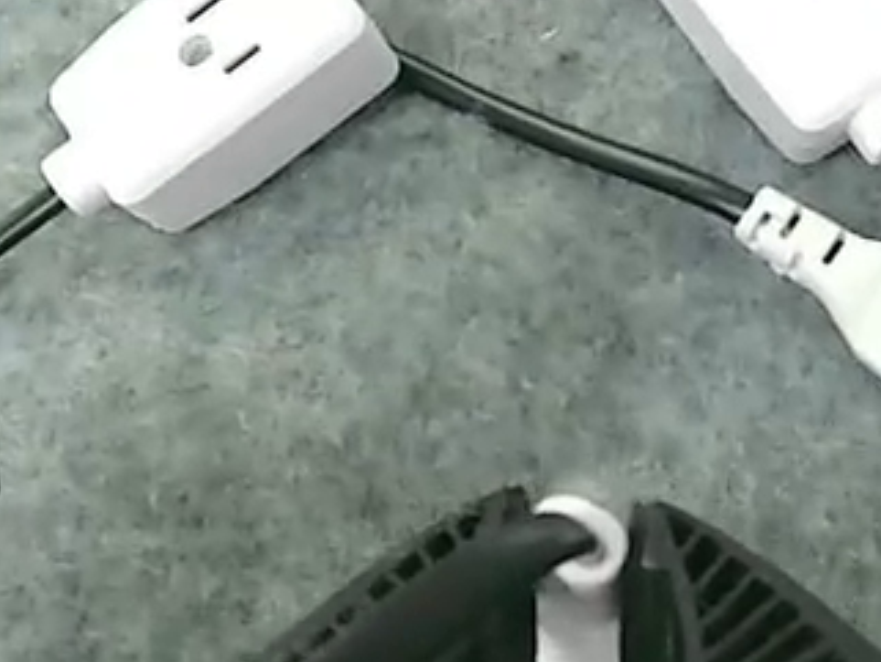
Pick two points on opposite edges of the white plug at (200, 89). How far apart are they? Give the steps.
Physical span ≈ 3.3 cm
Edges: (137, 4), (267, 177)
Span in pixels = √((267 − 137)² + (177 − 4)²) = 216 px
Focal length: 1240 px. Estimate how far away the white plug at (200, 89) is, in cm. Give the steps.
Distance from the camera = focal length × physical span ÷ span in pixels = 1240 × 3.3 ÷ 216 = 18.9 cm
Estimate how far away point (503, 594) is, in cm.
10.8
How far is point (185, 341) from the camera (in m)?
0.199
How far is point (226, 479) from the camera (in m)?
0.192
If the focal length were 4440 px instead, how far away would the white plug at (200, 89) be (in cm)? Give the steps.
Distance from the camera = focal length × physical span ÷ span in pixels = 4440 × 3.3 ÷ 216 = 67.8 cm
